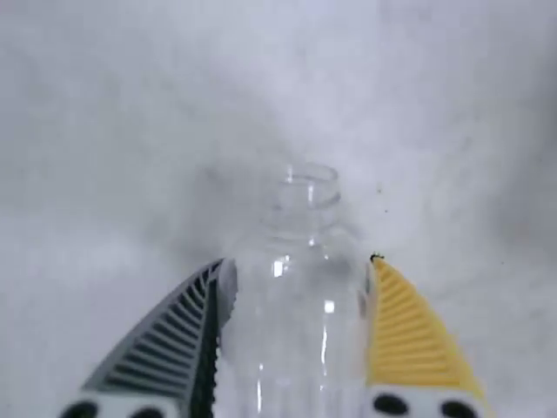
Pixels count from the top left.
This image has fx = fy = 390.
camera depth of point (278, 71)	12 centimetres
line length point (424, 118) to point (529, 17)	4 centimetres
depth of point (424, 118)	12 centimetres
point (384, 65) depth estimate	12 centimetres
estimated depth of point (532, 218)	13 centimetres
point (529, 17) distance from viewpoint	11 centimetres
